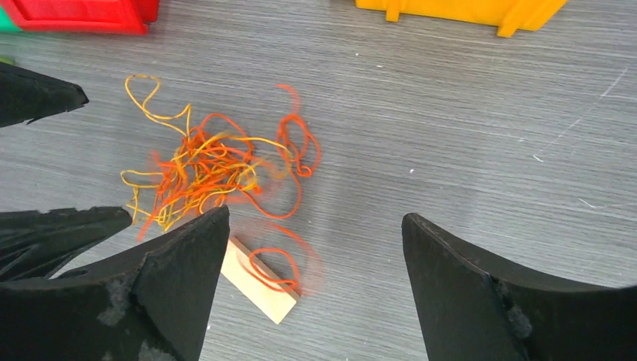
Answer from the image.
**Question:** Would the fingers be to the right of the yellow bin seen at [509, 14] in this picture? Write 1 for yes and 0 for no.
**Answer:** 0

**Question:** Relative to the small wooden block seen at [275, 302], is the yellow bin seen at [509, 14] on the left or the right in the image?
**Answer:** right

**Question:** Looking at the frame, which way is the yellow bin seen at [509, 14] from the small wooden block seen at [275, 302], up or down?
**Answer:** up

